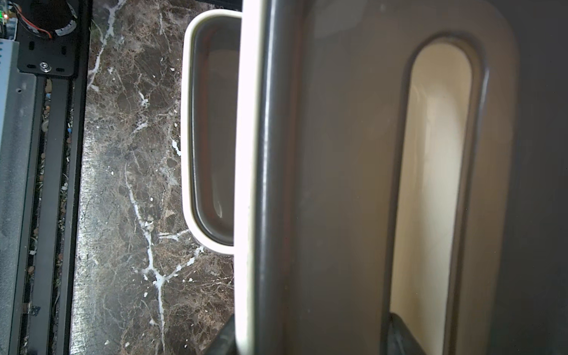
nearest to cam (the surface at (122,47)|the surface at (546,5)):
the surface at (546,5)
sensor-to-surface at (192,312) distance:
45 cm
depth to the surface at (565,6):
6 cm
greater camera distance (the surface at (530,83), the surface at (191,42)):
the surface at (191,42)
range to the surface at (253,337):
7 cm
